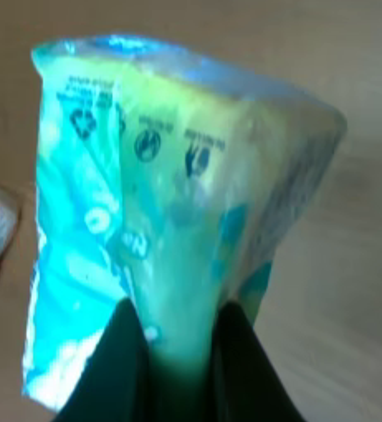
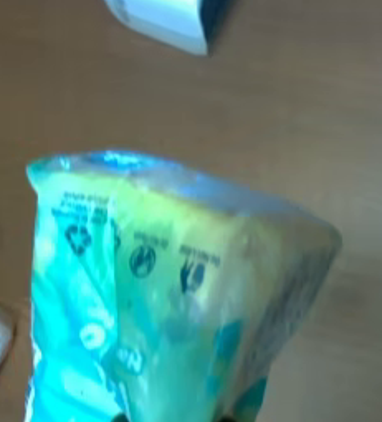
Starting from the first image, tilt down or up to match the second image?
up
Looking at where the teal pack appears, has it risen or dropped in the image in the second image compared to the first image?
dropped
